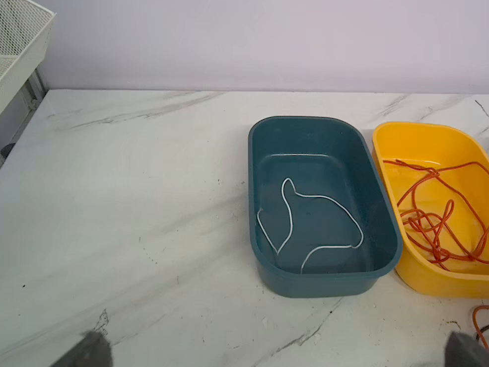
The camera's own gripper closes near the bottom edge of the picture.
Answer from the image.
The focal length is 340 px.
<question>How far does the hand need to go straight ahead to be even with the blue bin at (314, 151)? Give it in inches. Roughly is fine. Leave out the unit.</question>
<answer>16</answer>
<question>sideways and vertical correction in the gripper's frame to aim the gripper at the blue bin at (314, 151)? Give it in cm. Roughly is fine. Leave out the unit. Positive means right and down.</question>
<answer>(6, 13)</answer>
